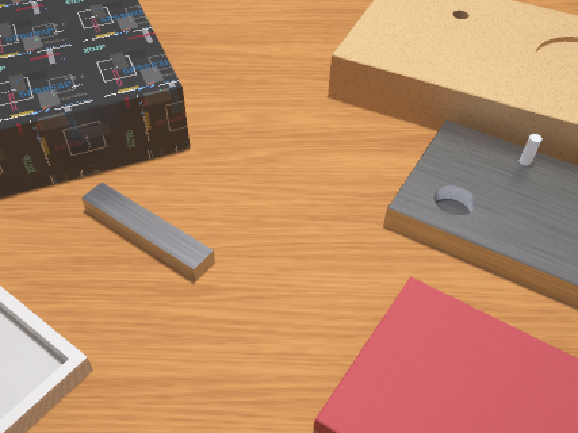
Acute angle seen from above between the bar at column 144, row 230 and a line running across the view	36 deg
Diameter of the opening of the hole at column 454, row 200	2 cm
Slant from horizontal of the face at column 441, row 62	0 deg
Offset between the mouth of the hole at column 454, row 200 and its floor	1 cm
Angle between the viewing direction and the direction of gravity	43 deg
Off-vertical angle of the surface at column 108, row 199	90 deg
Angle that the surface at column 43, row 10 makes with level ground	0 deg
